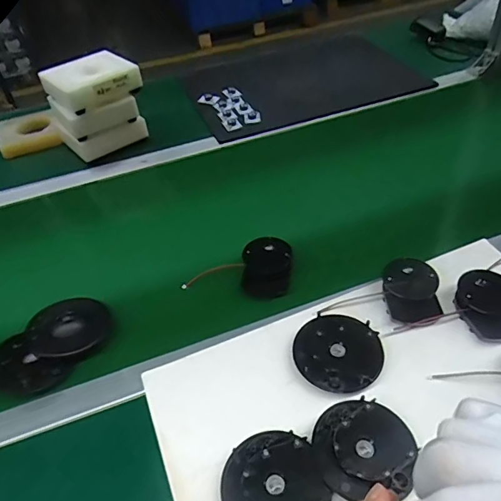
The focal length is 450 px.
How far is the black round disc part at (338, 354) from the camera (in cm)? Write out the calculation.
Edges: (292, 354), (384, 354)
Real size ≈ 10.2 cm
Apparent size = 384 - 292 = 92 px
Distance from the camera = focal length * real size / apparent size = 450 * 10.2 / 92 = 49.9 cm
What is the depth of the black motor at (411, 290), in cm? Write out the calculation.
Edges: (411, 258), (411, 323)
Real size ≈ 7.8 cm
Apparent size = 323 - 258 = 65 px
Distance from the camera = focal length * real size / apparent size = 450 * 7.8 / 65 = 54.0 cm
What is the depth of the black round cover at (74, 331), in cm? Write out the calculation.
Edges: (26, 342), (111, 314)
Real size ≈ 10.8 cm
Apparent size = sqrt((111 - 26)^2 + (342 - 314)^2) = 89 px
Distance from the camera = focal length * real size / apparent size = 450 * 10.8 / 89 = 54.6 cm
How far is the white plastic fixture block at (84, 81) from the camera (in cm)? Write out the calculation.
Edges: (47, 94), (137, 64)
Real size ≈ 17.0 cm
Apparent size = sqrt((137 - 47)^2 + (94 - 64)^2) = 95 px
Distance from the camera = focal length * real size / apparent size = 450 * 17.0 / 95 = 80.5 cm
